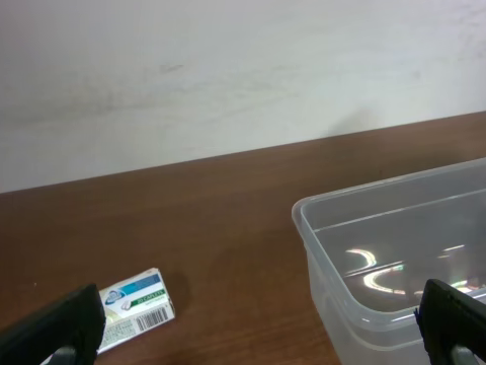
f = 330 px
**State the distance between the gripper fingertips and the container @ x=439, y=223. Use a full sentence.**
Right now, the container @ x=439, y=223 is 0.287 metres from the gripper tips.

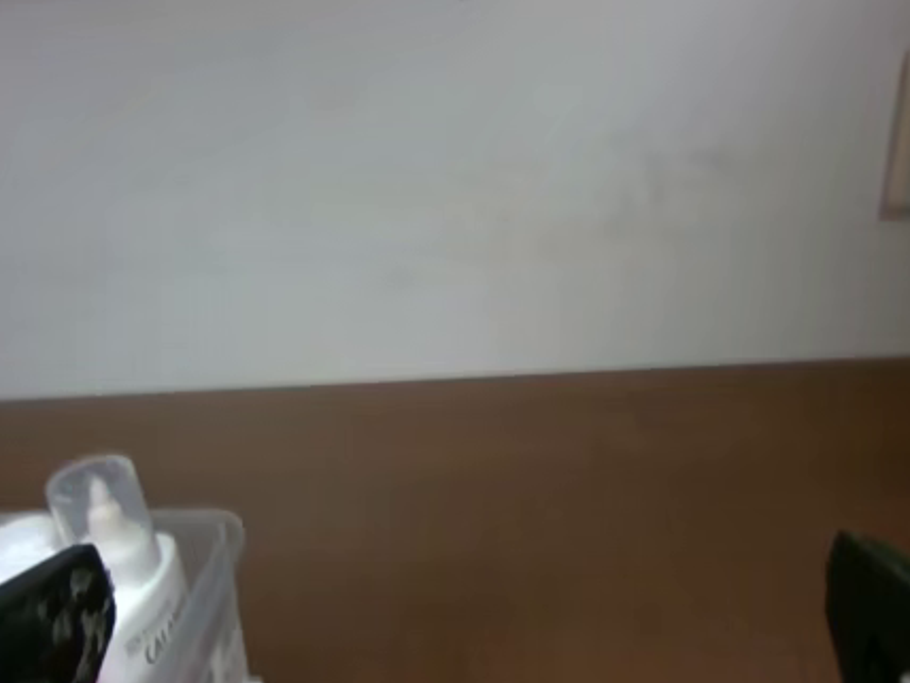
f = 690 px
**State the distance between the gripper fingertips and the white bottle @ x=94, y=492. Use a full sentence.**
Right now, the white bottle @ x=94, y=492 is 0.205 metres from the gripper tips.

